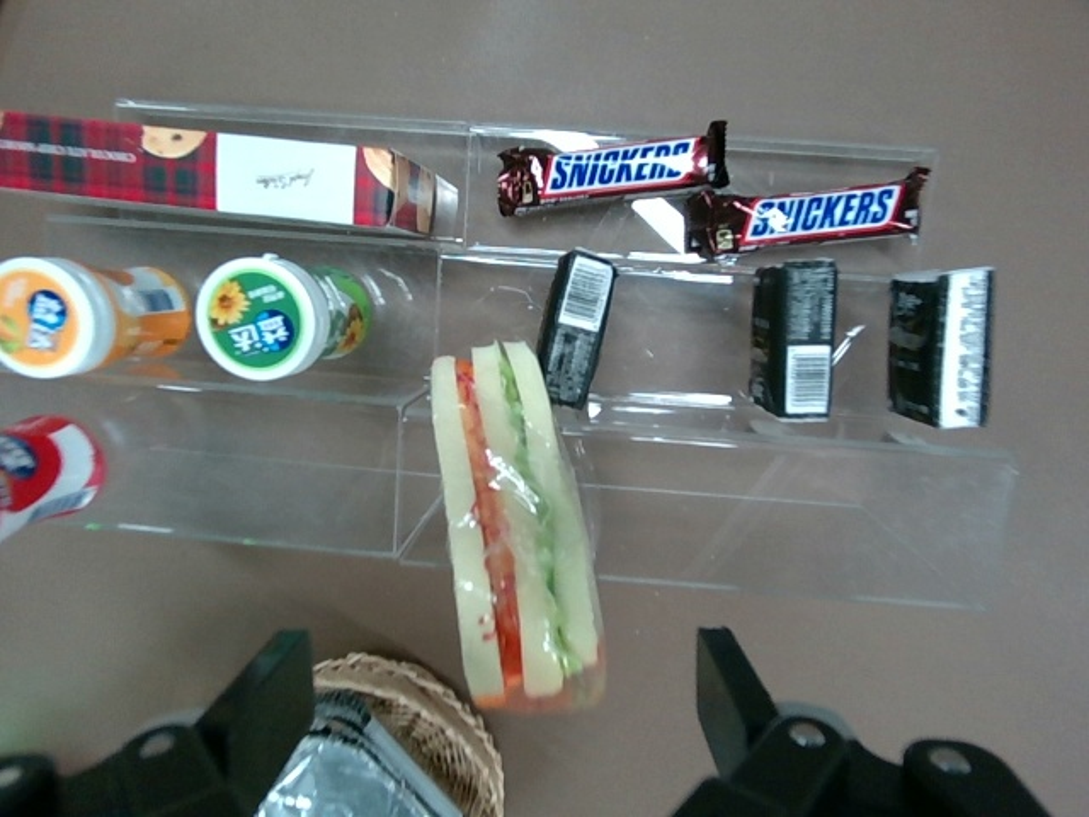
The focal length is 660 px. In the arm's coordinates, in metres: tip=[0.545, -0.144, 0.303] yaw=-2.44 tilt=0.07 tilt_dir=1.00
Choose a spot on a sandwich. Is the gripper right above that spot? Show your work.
Sandwich: pixel (514, 531)
Where the gripper would land: (543, 513)
Error right in the image ≈ -0.011 m
Error up in the image ≈ -0.005 m
Image right, in the arm's axes = (cos(yaw), sin(yaw)) = (cos(-2.44), sin(-2.44)) = (-0.764, -0.645)
Image up, in the arm's axes = (-sin(yaw), cos(yaw)) = (0.645, -0.764)
Move = error right × image right + error up × image up = -0.011 × (-0.764, -0.645) + (-0.005) × (0.645, -0.764) = (0.005, 0.011) m
Goal = tip + move = (0.545, -0.144) + (0.005, 0.011) = (0.550, -0.133) m
Length of the move = √(0.005² + 0.011²) = 0.012 m
Lined up (within 0.02 m)? 0.012 < 0.02, so yes
